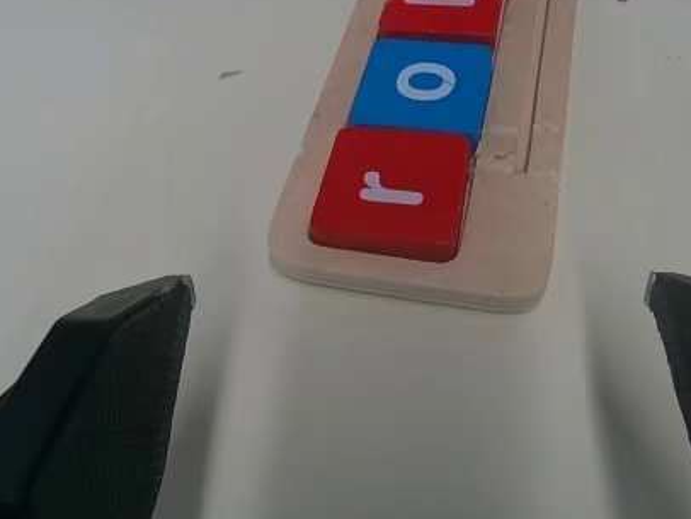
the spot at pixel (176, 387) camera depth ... 10.1 centimetres
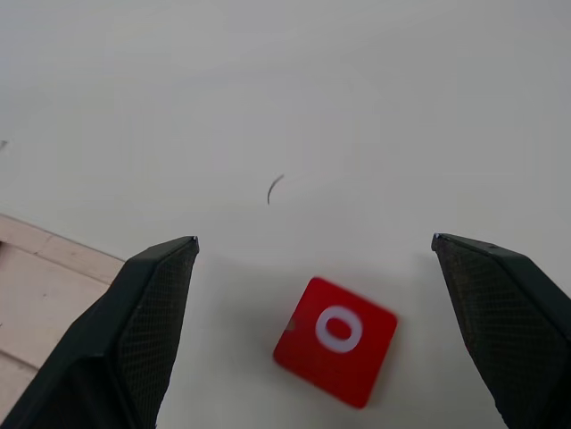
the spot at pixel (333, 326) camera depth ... 11.2 centimetres
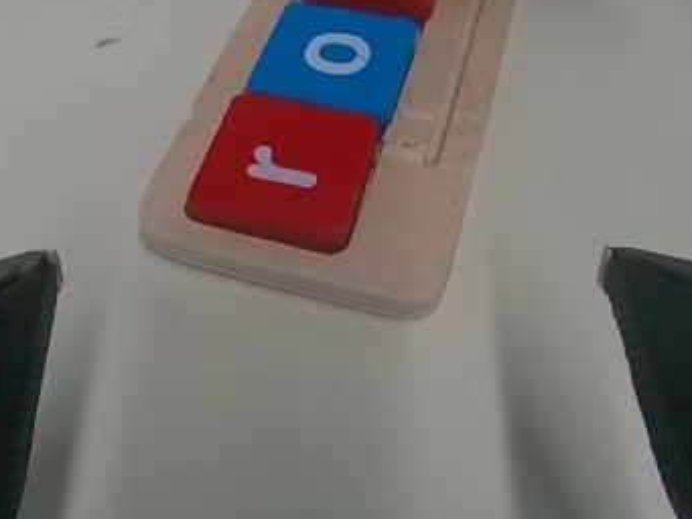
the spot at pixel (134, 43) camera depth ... 18.5 centimetres
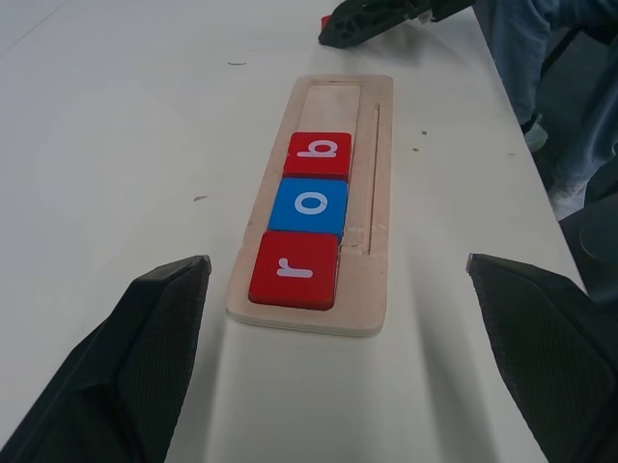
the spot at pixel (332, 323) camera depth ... 13.2 centimetres
